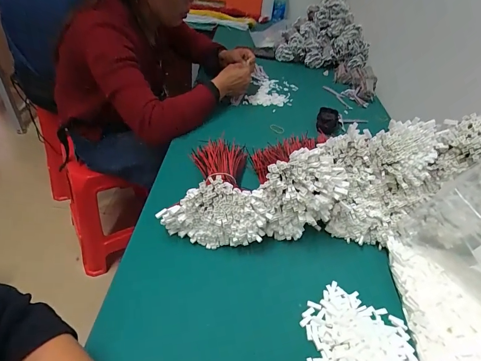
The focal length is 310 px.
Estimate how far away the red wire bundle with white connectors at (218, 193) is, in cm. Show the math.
Edge pixels: (156, 213), (268, 213)
Real size ≈ 20.1 cm
Size in pixels = 268 − 156 = 112 px
Depth = focal length × real size / size in pixels = 310 × 20.1 / 112 = 55.6 cm
